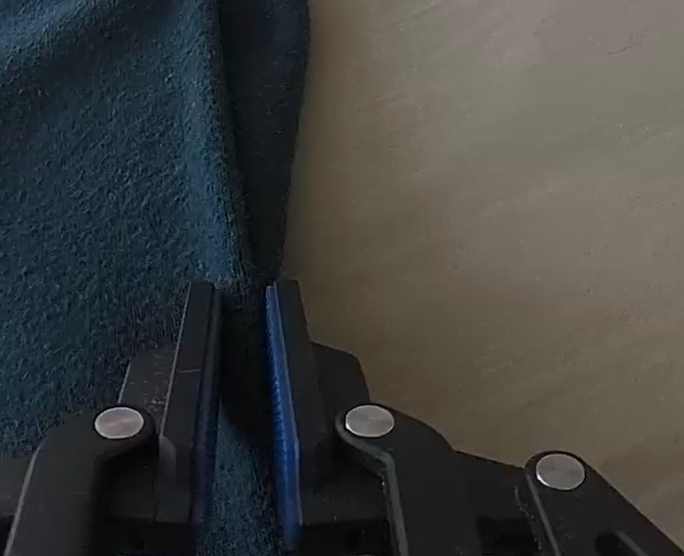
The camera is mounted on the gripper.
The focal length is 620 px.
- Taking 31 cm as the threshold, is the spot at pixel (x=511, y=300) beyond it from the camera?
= Nope.
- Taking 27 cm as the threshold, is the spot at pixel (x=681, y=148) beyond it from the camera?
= Nope.
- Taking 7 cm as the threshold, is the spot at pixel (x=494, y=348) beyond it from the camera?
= Yep.
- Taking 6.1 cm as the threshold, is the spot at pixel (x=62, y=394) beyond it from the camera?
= Yep.
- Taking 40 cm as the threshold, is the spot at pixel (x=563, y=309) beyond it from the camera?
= Nope.
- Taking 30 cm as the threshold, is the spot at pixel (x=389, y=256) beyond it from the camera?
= Nope.
